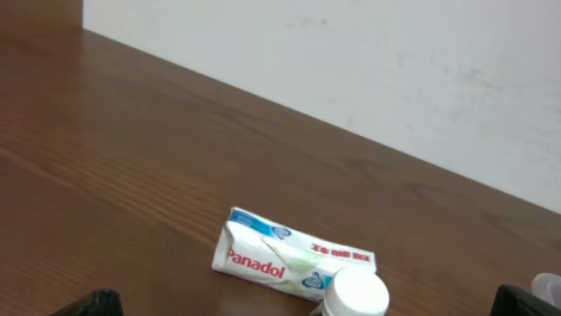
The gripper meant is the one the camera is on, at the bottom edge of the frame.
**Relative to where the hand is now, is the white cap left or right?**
Right

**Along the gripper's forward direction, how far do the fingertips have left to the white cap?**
2.7 inches

